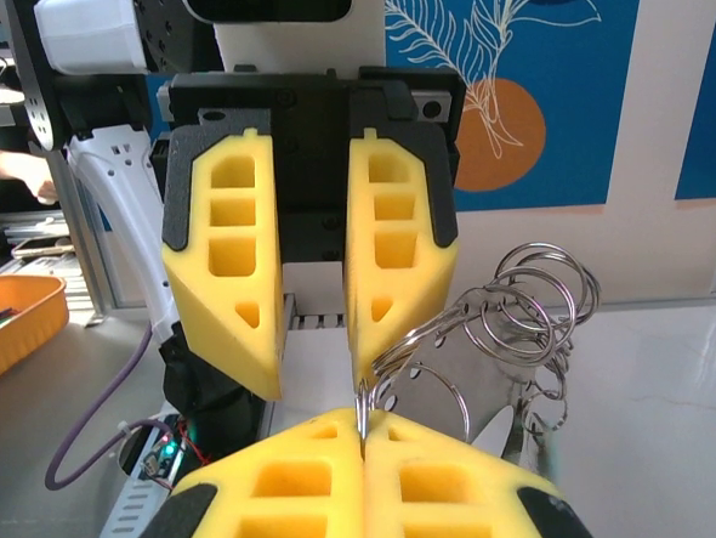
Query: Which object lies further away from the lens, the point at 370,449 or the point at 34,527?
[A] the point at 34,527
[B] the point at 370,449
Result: A
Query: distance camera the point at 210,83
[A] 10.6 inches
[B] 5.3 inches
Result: B
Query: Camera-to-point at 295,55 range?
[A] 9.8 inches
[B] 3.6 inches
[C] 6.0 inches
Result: C
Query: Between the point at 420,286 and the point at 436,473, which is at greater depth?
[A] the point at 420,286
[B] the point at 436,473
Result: A
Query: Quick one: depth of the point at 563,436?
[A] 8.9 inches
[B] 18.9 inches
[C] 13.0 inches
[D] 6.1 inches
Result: B
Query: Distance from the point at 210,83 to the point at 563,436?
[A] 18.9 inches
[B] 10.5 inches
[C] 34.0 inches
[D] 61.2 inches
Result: A
